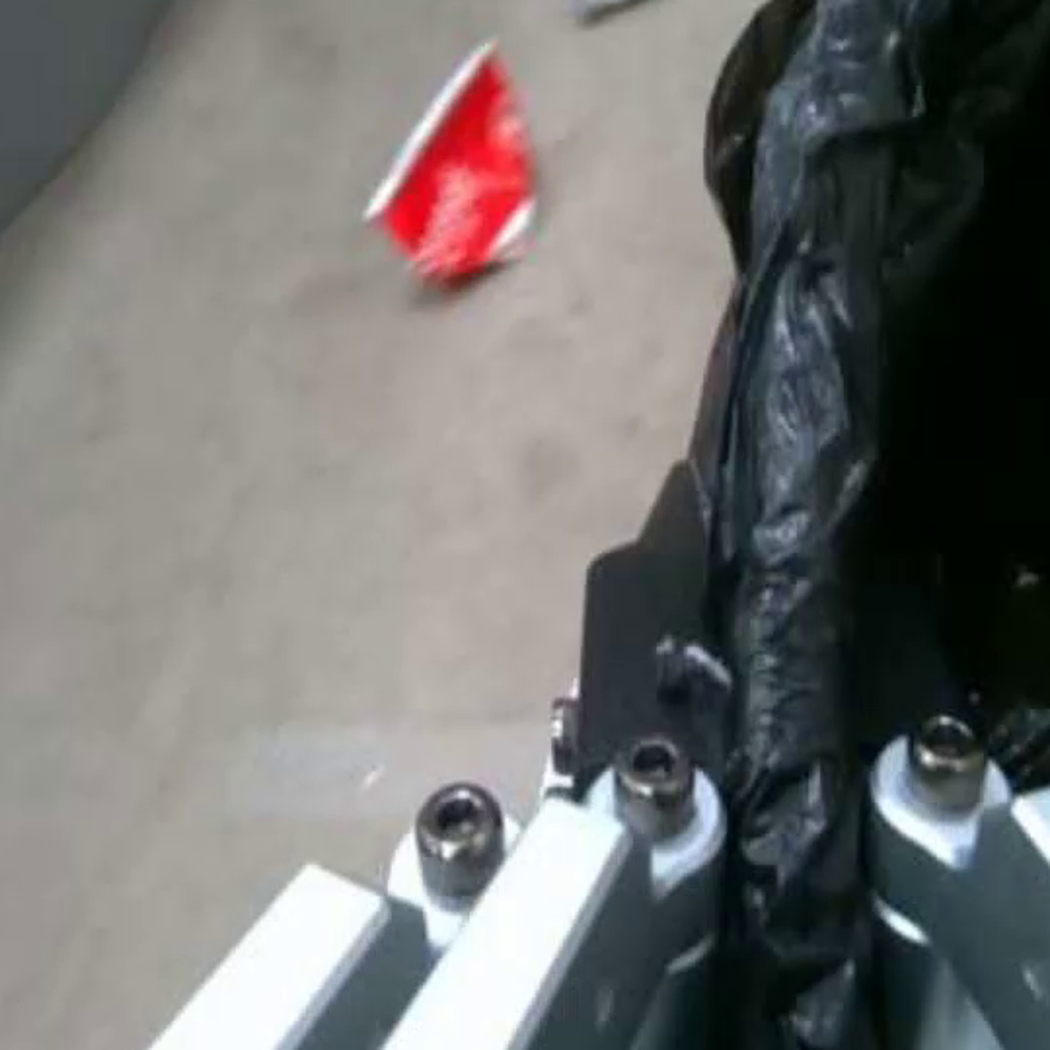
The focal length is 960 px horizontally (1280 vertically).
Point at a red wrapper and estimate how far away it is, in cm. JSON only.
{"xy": [450, 199], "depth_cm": 69.9}
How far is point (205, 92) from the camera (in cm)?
92.5
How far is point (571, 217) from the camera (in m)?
0.73
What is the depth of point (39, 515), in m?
0.65
